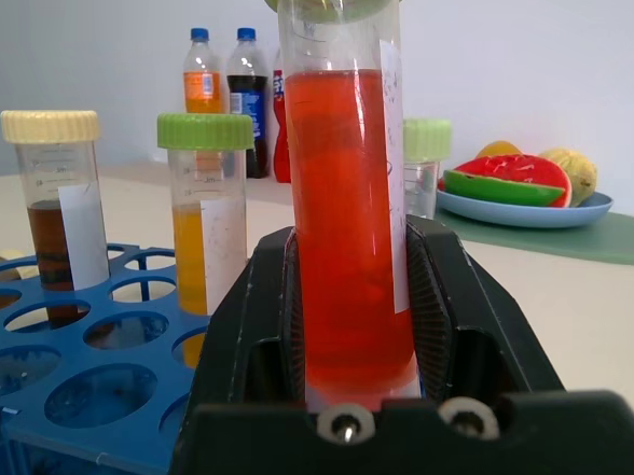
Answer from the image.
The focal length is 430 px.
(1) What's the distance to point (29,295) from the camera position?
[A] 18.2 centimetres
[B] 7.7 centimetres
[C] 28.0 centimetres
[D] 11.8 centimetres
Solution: [A]
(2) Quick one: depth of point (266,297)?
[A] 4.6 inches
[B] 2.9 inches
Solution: [B]
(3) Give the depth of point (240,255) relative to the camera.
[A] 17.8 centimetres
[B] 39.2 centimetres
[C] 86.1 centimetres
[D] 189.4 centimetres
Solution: [A]
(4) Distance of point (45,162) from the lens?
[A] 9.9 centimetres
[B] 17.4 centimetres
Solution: [B]
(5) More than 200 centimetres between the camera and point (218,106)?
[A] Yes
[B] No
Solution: [B]
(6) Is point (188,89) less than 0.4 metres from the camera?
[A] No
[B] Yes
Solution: [A]
